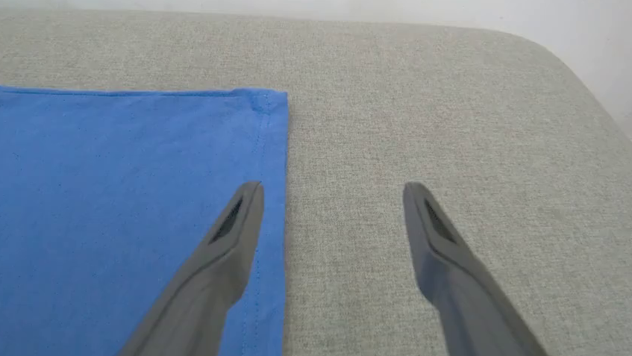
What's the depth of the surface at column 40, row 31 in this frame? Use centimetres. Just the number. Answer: 32.0
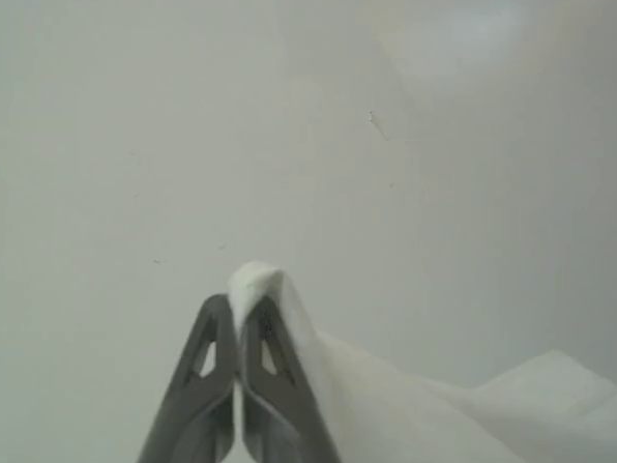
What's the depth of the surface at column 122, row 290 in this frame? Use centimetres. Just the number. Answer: 52.3
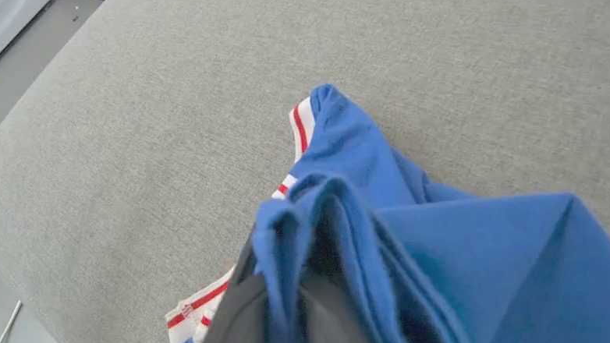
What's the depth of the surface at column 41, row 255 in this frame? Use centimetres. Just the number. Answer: 31.7
